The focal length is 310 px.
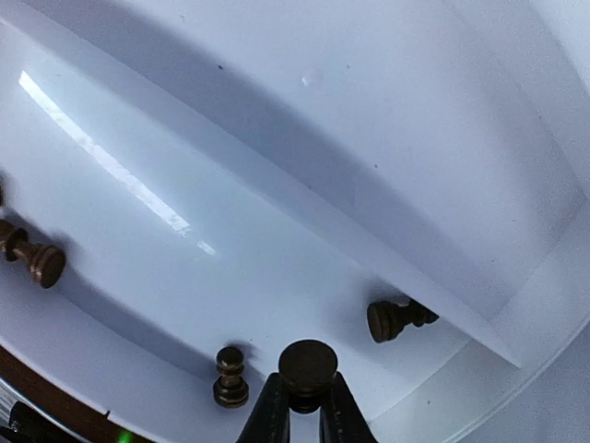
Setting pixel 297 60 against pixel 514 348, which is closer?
pixel 297 60

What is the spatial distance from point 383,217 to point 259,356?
7.6cm

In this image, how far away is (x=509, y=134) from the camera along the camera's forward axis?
9.2cm

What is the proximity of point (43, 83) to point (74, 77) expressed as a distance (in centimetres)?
1.5

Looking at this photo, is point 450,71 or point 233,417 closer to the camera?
point 450,71

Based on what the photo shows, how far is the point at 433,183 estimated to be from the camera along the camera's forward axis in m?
0.098

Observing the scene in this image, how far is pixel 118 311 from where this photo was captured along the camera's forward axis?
11.0 cm

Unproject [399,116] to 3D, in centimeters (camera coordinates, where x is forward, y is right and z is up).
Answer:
(9.0, 3.1, 3.2)

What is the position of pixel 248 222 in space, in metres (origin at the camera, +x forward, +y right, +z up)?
(0.100, -0.017, -0.001)

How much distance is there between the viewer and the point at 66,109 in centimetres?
8.1

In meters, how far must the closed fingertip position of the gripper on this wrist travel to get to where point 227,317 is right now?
0.040

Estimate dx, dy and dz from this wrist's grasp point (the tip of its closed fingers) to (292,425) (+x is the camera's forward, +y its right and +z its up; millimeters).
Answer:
(37, -5, -45)

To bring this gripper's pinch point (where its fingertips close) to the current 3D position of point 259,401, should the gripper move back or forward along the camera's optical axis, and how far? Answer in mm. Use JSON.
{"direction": "back", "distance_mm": 18}

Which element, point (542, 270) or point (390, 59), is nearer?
point (390, 59)

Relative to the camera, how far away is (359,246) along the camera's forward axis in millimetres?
98

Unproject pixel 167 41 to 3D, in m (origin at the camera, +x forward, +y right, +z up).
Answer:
(0.077, -0.040, 0.053)

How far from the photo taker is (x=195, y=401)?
0.368 ft

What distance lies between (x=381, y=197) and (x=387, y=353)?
0.073 metres

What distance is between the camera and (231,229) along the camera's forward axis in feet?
0.330

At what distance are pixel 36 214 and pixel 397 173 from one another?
0.137 metres

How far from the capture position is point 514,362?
9.8 centimetres

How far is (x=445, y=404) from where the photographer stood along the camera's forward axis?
11.8 cm

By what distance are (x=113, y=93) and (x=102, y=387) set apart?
10.3cm

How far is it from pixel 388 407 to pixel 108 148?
0.574 ft

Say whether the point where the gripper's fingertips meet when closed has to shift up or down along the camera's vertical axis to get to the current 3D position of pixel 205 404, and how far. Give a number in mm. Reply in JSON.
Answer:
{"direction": "down", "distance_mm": 24}
